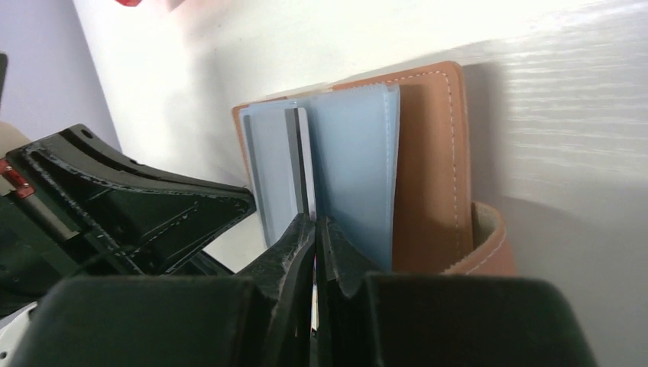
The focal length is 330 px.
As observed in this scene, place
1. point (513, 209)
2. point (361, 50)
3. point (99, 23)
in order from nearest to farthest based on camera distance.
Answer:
1. point (513, 209)
2. point (361, 50)
3. point (99, 23)

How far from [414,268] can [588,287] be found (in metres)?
0.053

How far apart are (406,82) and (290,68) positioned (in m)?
0.076

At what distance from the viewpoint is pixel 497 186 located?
106 mm

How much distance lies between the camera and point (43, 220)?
0.172 m

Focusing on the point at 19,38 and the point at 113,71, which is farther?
the point at 19,38

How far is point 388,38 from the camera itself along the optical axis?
0.393ft

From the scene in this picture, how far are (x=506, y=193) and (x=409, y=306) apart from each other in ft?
0.292

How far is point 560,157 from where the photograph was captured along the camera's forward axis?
9.0 centimetres

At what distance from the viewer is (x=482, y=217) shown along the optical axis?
102mm

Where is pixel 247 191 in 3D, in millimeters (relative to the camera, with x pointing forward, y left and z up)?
(229, 51, -7)

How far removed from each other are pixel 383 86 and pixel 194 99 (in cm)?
20.7

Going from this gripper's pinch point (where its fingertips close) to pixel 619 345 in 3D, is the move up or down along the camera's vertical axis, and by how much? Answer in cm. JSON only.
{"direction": "down", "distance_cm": 2.9}

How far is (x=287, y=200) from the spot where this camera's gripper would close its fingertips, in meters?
0.027

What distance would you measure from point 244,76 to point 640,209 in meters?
0.189

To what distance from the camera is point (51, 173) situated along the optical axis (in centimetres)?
17.0

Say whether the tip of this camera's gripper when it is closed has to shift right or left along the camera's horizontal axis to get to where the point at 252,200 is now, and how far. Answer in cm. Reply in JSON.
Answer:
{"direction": "left", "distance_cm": 4.4}

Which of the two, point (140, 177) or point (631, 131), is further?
point (140, 177)

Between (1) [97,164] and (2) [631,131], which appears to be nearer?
(2) [631,131]

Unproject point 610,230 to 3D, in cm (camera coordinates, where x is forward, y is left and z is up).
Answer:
(8.7, -7.7, -1.3)

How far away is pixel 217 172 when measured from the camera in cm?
28.0

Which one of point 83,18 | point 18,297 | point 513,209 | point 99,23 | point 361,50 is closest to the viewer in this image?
point 513,209

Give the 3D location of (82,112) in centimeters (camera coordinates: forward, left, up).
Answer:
(57.3, 41.9, 12.2)

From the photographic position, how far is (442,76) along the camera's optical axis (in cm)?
9.9

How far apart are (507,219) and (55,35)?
706mm

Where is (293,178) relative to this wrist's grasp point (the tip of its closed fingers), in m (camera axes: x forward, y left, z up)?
(0.009, 0.011, 0.020)

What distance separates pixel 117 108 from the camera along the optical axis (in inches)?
20.02
